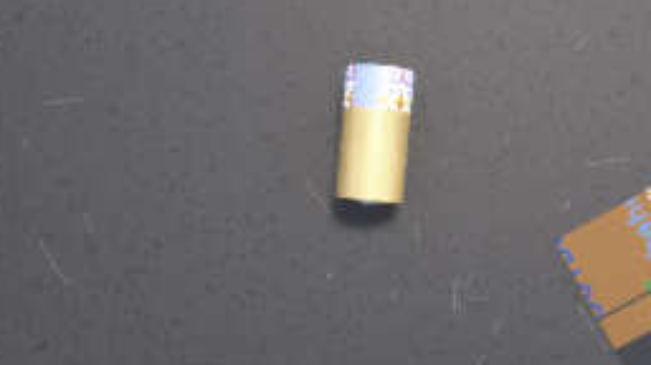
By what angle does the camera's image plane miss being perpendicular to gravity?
7°
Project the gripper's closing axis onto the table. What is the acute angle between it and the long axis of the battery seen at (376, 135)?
84°
